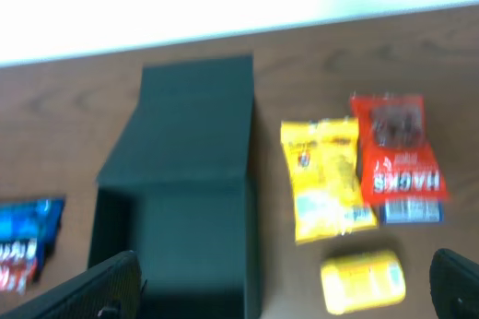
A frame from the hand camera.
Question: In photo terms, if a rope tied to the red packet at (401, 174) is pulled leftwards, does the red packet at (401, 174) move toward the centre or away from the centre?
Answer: Toward the centre.

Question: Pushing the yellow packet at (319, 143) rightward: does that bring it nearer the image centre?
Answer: No.

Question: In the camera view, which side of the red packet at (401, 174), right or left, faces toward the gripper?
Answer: Left.

